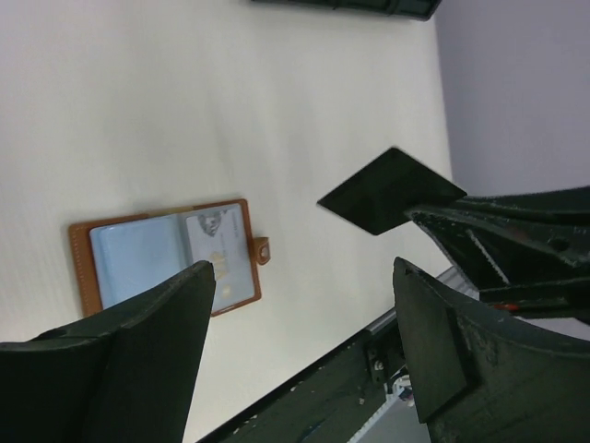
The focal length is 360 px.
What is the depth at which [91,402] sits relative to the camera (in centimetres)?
6.5

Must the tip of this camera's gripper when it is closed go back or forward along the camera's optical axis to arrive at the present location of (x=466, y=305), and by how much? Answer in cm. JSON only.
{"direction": "back", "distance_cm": 5.5}

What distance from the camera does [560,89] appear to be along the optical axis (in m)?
0.597

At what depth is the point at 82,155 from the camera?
26.4 centimetres

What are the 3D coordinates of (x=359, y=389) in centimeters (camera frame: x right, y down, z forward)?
(7.9, 22.2, 47.8)

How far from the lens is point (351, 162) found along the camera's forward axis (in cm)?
47.8

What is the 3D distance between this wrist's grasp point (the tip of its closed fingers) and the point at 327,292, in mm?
304

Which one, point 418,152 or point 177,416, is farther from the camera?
point 418,152

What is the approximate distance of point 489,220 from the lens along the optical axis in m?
0.202

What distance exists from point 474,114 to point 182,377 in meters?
0.744

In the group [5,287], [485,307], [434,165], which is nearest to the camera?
[485,307]

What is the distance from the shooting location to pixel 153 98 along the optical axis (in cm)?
30.0

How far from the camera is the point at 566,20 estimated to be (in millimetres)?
571

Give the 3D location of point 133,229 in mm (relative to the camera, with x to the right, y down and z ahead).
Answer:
(-130, 6, 280)

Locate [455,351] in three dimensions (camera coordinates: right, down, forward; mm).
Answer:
(38, 31, 86)

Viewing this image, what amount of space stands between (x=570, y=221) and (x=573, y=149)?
0.534 metres

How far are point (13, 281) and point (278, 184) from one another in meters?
0.243

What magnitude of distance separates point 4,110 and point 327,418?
436 mm

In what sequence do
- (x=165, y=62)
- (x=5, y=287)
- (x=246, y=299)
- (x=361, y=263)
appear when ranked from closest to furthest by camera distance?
(x=5, y=287), (x=165, y=62), (x=246, y=299), (x=361, y=263)

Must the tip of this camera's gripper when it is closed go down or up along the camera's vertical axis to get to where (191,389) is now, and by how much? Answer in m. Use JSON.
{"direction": "down", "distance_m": 0.036}

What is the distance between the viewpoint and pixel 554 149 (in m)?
0.623

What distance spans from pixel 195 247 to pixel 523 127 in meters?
0.628

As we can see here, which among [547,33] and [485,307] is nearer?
[485,307]

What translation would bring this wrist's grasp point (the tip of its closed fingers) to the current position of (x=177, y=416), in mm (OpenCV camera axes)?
(-37, 39, -43)

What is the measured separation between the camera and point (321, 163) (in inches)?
17.25

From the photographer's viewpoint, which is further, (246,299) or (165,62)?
(246,299)

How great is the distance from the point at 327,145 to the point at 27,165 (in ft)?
1.004
